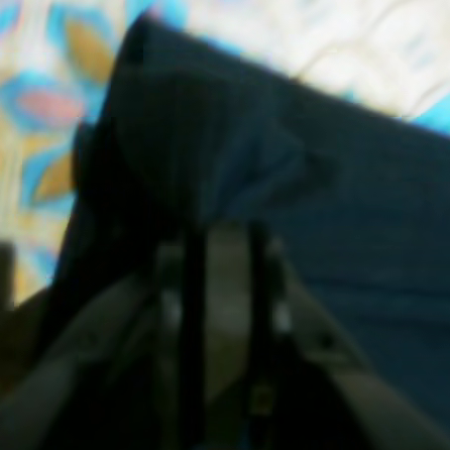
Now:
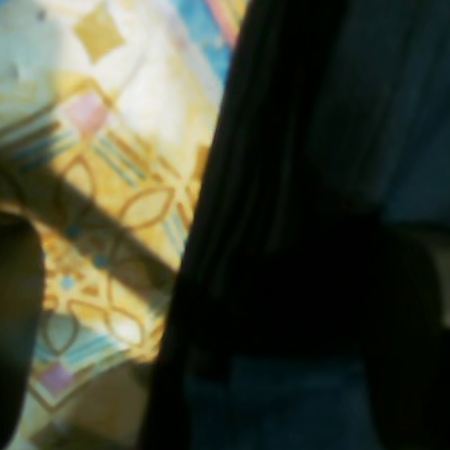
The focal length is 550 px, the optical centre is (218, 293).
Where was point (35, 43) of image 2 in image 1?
out of view
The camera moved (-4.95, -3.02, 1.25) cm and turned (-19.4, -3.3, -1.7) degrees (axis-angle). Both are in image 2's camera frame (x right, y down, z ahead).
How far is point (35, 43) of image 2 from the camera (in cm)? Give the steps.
Same point in image 1: out of view, so can't triangulate
Depth ≈ 9.7 cm
